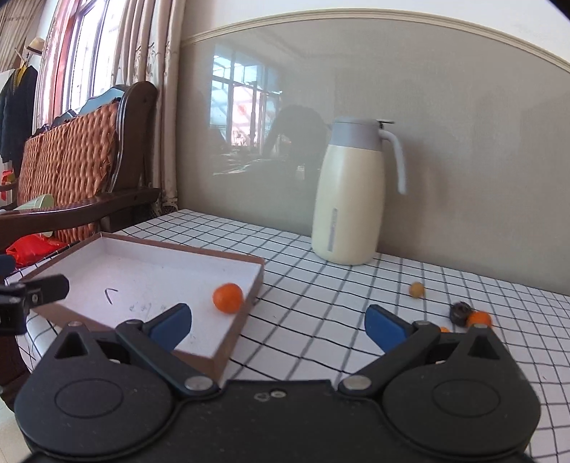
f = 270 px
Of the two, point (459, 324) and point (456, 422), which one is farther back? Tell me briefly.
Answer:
Probably point (459, 324).
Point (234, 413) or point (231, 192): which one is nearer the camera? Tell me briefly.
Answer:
Point (234, 413) is in front.
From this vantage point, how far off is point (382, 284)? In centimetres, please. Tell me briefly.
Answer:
The camera is 44.3 cm from point (382, 284).
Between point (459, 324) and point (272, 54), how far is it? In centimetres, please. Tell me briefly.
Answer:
It comes to 71.5 cm.
